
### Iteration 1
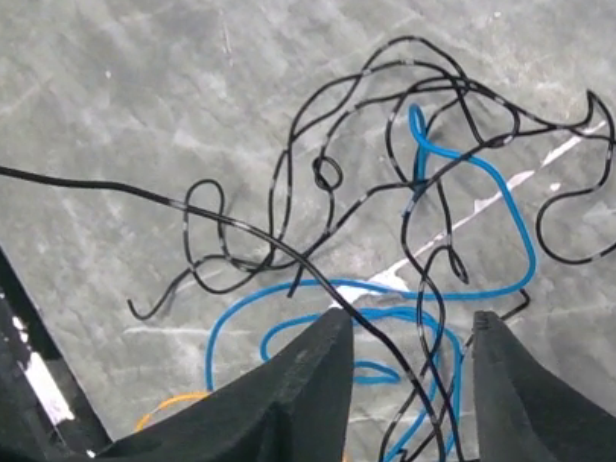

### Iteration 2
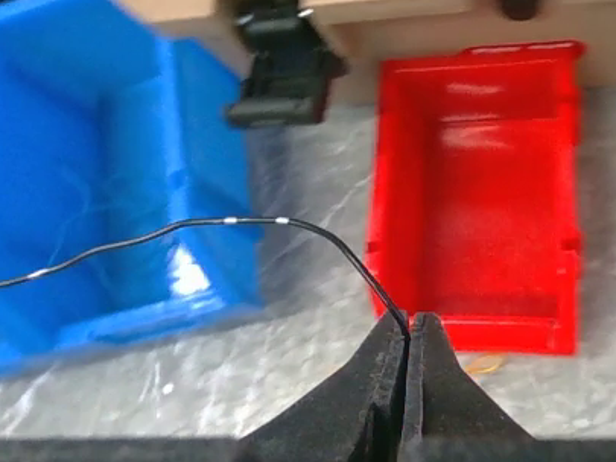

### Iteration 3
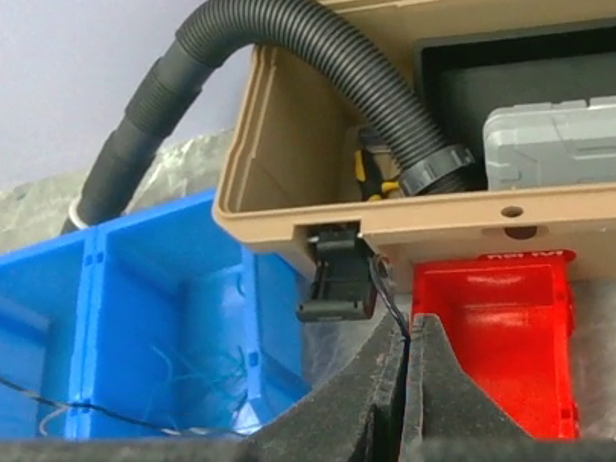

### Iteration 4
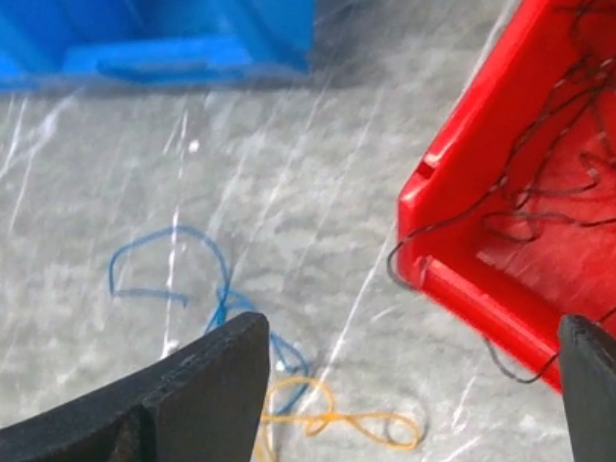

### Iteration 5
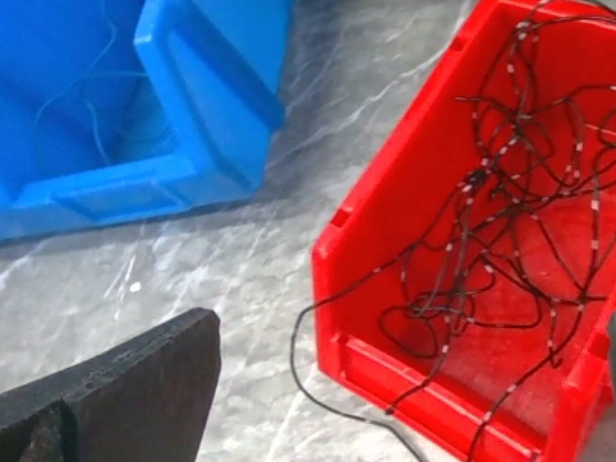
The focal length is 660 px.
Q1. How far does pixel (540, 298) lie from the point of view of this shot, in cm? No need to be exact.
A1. 28 centimeters.

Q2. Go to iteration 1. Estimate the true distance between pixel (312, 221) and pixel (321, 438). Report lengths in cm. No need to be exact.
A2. 13 centimeters.

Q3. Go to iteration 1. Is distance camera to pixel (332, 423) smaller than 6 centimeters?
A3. No.

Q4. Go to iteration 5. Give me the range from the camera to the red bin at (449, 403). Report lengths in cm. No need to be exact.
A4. 24 centimeters.

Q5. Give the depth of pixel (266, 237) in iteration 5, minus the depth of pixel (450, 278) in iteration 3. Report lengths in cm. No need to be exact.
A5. -14 centimeters.

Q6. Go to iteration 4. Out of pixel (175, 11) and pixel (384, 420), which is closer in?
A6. Pixel (384, 420).

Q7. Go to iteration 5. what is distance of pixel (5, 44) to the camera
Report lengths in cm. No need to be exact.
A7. 42 centimeters.

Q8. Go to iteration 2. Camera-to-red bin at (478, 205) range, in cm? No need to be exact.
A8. 45 centimeters.

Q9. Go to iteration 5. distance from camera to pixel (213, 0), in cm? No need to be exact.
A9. 37 centimeters.

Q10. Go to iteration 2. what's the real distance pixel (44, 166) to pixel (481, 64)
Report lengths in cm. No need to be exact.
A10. 32 centimeters.

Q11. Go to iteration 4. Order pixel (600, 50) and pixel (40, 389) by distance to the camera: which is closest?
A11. Pixel (600, 50).

